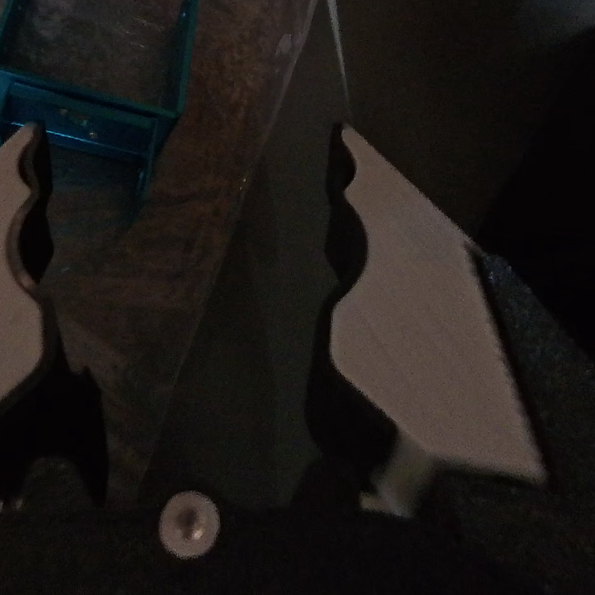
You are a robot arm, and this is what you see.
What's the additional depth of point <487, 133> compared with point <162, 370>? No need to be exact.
4 in.
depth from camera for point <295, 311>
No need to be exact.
7 in.
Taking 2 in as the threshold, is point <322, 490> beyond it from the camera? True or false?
True.
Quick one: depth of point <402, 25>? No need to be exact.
9 in.
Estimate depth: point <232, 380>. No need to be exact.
6 in.
